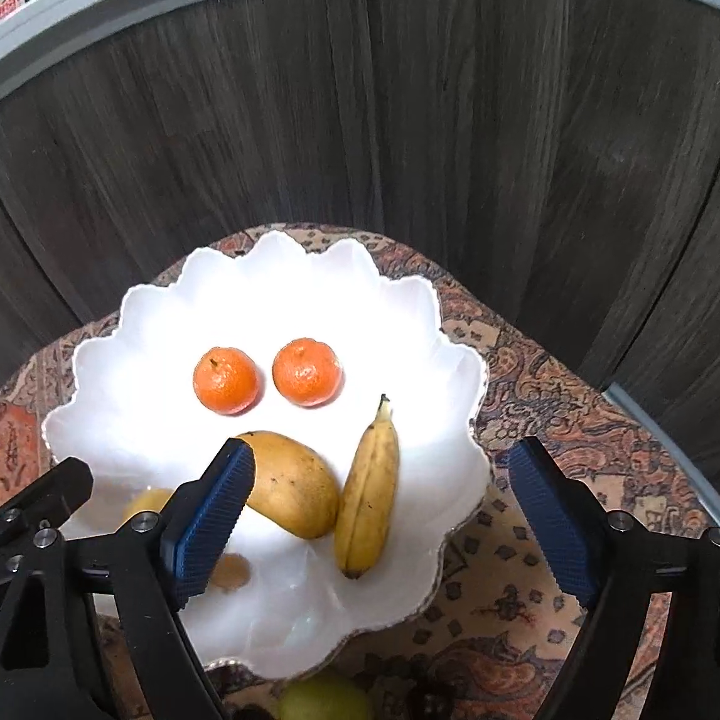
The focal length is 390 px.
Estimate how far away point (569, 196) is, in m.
0.26
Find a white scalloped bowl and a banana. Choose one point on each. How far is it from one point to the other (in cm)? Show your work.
White scalloped bowl: at (426, 337), depth ≈ 23.3 cm
Banana: at (370, 494), depth ≈ 18.9 cm
Gap across the image ≈ 8.7 cm
Depth gap = 23.3 − 18.9 = 4.4 cm
Distance = √(gap across the image² + depth gap²) = √(8.7² + 4.4²) = 9.7 cm
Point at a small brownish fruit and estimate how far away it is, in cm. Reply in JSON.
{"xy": [231, 571], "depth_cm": 18.2}
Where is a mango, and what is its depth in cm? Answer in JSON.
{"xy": [291, 484], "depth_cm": 19.2}
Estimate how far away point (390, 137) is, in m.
0.43
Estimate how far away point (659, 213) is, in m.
0.19
